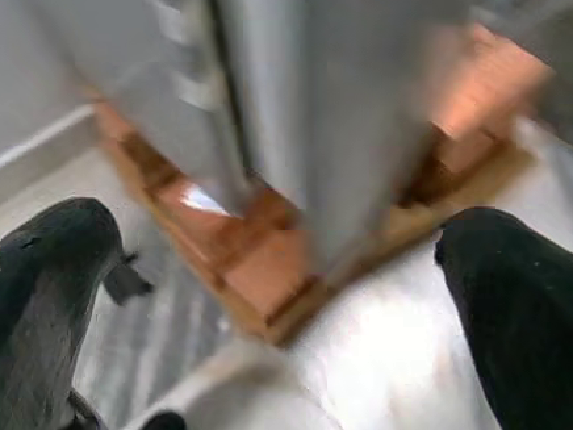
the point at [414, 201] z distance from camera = 91 centimetres
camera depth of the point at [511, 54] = 89 centimetres
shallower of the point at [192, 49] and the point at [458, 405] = The point at [192, 49]
